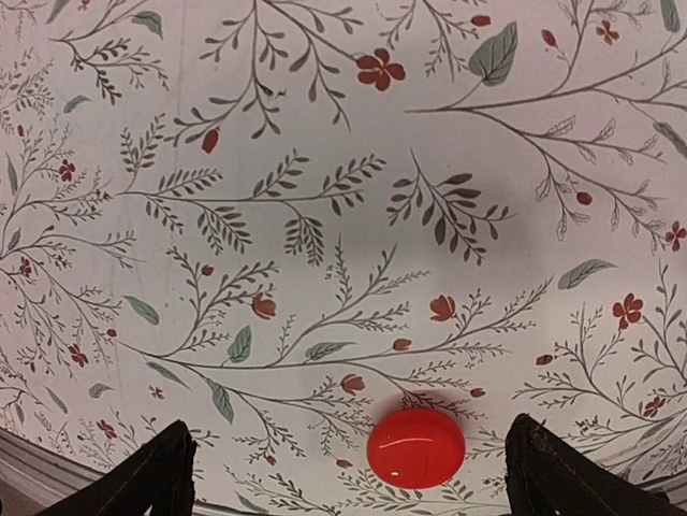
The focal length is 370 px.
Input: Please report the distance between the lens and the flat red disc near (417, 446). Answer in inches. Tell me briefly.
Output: The distance between the lens and the flat red disc near (417, 446) is 6.0 in.
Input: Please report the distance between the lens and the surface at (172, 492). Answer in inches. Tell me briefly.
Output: The distance between the lens and the surface at (172, 492) is 3.1 in.
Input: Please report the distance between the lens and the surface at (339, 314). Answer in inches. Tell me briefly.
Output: The distance between the lens and the surface at (339, 314) is 6.4 in.
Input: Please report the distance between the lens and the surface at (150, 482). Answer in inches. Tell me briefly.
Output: The distance between the lens and the surface at (150, 482) is 2.7 in.
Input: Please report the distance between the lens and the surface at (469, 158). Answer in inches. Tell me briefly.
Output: The distance between the lens and the surface at (469, 158) is 5.5 in.
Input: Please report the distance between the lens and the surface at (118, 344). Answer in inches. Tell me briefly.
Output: The distance between the lens and the surface at (118, 344) is 7.4 in.
